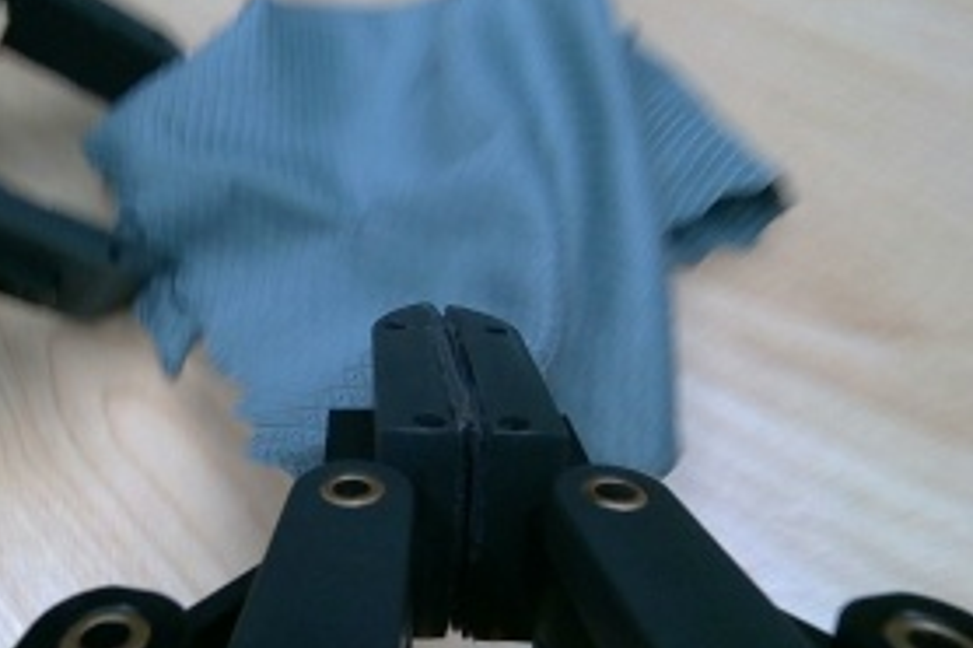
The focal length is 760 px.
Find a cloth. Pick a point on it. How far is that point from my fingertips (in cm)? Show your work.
Where the fingertips would meet: pixel (436, 390), depth: about 11.2 cm
Cloth: pixel (442, 148), depth: about 16.8 cm
Forward = object depth - fingertip depth = 16.8 - 11.2 = 5.6 cm
Right of the fingertips: about 0.6 cm
Down from the fingertips: about -5.0 cm
Total distance = sqrt(forward^2 + right^2 + down^2) = sqrt(5.6^2 + 0.6^2 + (-5.0)^2) = 7.5 cm
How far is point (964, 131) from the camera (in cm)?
18.3
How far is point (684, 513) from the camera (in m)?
0.068
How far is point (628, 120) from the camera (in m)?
0.162
